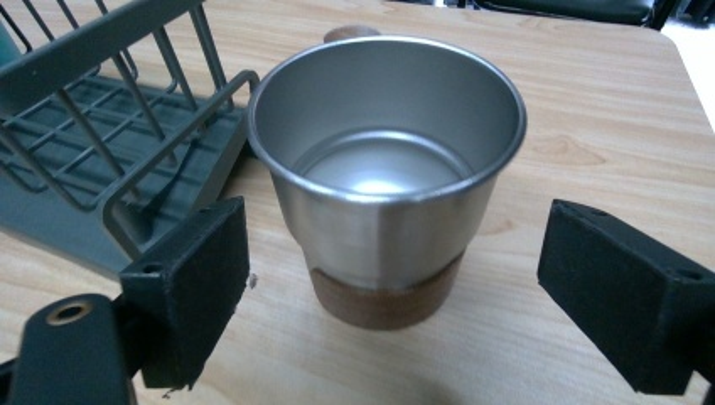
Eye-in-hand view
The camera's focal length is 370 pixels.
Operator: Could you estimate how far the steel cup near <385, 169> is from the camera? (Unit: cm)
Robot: roughly 14.3cm
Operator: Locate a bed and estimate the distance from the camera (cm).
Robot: I can't find the bed in this picture.
